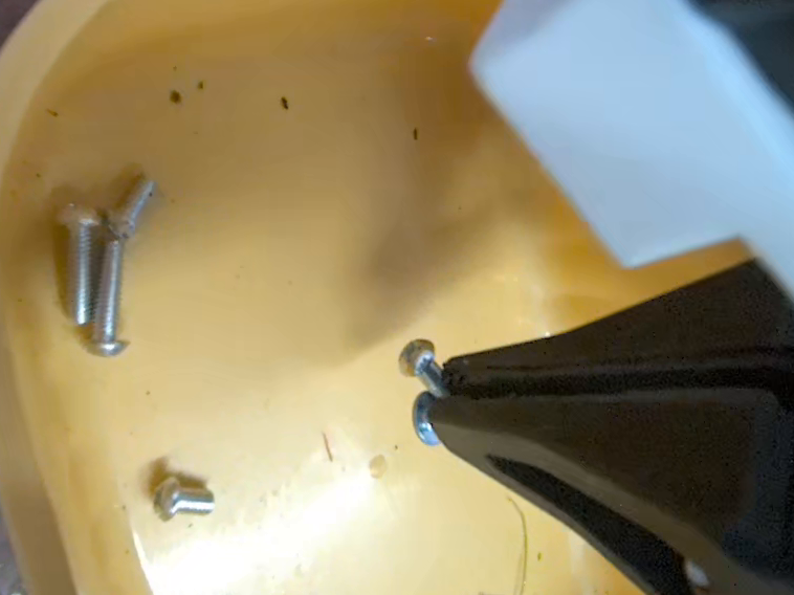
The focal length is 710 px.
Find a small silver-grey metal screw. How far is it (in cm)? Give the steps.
Position in the image: (102, 340)
Endpoints: (105, 241), (108, 356)
Span in the image = √((108 − 105)² + (356 − 241)²) = 115 px
Physical span ≈ 2.4 cm
Distance from the camera = focal length × physical span ÷ span in the image = 710 × 2.4 ÷ 115 = 14.8 cm
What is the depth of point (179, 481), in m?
0.17
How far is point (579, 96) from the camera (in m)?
0.05
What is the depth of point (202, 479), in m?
0.17
